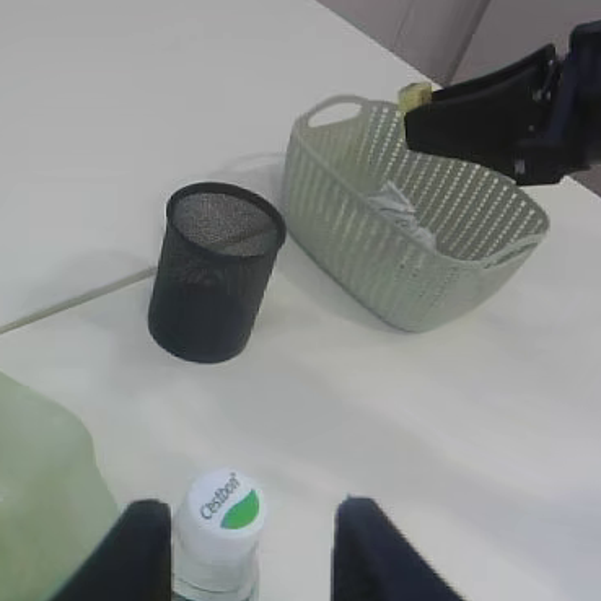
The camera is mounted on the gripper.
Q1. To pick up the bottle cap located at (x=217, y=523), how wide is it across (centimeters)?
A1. 2.9 cm

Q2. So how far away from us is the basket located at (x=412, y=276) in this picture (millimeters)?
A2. 618 mm

